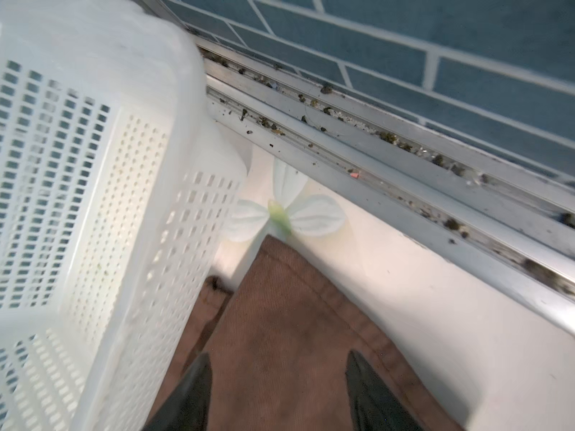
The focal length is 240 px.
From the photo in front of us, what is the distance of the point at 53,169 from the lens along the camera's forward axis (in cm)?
24.8

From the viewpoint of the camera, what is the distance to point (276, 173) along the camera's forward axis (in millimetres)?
199

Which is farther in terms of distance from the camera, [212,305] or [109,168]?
[109,168]

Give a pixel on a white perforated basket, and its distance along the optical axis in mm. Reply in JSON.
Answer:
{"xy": [74, 187], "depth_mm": 268}

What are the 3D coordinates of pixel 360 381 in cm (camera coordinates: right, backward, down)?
(2.3, -7.7, 4.9)

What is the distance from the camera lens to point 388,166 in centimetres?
18.3

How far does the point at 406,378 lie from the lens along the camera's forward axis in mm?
149

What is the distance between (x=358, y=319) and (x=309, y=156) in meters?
0.123

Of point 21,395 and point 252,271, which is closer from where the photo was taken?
point 252,271

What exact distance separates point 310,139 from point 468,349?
17.2 centimetres

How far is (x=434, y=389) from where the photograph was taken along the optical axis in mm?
148

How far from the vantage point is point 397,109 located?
0.198 m

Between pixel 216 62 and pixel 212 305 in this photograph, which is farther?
pixel 216 62

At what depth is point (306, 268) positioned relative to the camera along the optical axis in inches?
6.95

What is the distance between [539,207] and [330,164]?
0.468 ft

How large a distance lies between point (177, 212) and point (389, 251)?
0.132 meters

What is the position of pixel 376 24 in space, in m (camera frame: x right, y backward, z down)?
(0.043, -0.124, -0.088)

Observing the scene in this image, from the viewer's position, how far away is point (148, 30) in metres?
0.109
